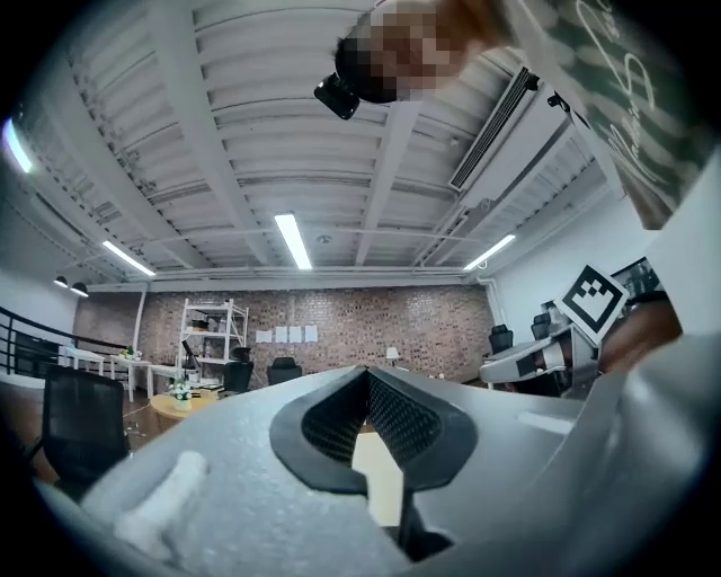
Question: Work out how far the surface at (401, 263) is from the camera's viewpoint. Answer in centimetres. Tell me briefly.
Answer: It's roughly 381 cm from the lens.

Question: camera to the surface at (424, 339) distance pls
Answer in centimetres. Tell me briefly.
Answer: It's 325 cm away.

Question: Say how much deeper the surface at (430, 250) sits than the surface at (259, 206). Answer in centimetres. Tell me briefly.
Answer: I'd say 115 cm.

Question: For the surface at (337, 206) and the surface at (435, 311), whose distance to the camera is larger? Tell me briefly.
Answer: It's the surface at (435, 311).

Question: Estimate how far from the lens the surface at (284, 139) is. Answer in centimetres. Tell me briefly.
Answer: Roughly 122 cm.

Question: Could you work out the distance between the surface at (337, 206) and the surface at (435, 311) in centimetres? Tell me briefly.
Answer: Close to 286 cm.

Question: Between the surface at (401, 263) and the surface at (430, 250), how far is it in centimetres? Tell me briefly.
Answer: They're about 85 cm apart.

